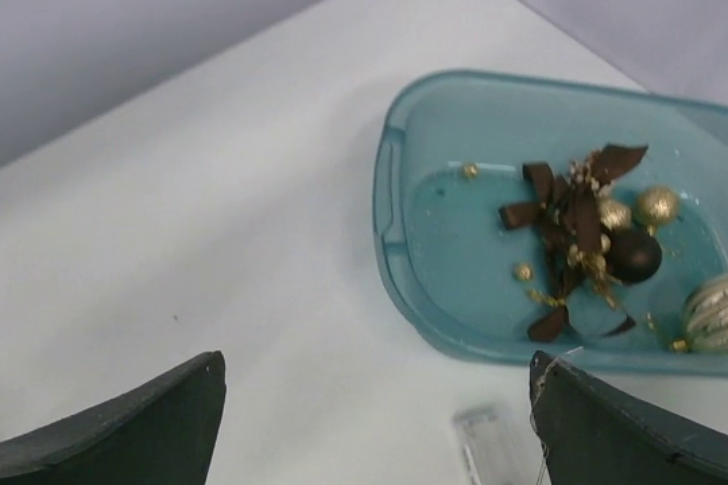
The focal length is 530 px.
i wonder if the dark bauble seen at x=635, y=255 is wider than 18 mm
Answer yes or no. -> yes
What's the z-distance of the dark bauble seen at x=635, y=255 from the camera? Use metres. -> ~0.421 m
